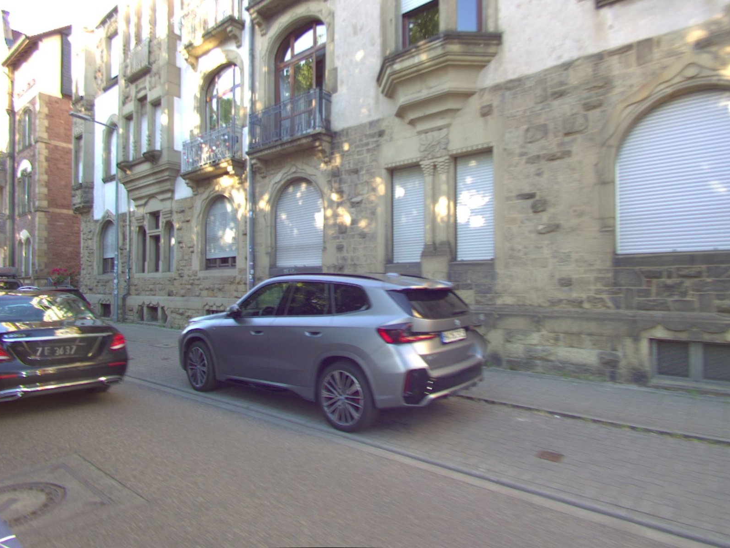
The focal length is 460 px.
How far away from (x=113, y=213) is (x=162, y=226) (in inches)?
151

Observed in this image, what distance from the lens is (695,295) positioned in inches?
244

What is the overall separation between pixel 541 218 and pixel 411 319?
159 inches

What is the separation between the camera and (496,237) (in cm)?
803

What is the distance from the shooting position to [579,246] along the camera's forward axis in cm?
701

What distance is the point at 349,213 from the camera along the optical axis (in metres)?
9.68

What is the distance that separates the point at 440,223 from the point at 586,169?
8.25ft

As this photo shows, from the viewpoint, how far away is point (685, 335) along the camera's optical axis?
6.20m

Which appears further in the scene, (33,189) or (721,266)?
(33,189)

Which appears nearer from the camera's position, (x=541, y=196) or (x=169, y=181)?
(x=541, y=196)

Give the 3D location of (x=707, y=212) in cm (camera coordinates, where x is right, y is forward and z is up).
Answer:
(445, 631, 79)

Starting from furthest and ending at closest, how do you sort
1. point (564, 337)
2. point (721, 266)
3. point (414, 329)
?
point (564, 337)
point (721, 266)
point (414, 329)

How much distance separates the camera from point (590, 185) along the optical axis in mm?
6921

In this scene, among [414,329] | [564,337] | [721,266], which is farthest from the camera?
[564,337]

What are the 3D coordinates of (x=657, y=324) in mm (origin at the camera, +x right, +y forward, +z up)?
(3842, 6333, -649)

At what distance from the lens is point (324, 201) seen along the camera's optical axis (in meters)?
10.2

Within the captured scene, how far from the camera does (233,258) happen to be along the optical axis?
12.5 metres

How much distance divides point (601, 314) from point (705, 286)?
122 cm

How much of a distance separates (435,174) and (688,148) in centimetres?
371

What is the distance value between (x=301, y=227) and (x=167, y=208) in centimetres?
604

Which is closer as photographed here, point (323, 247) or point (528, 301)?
point (528, 301)

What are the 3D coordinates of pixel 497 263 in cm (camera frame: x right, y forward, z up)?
(218, 777, 17)

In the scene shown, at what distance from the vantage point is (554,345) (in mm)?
7106
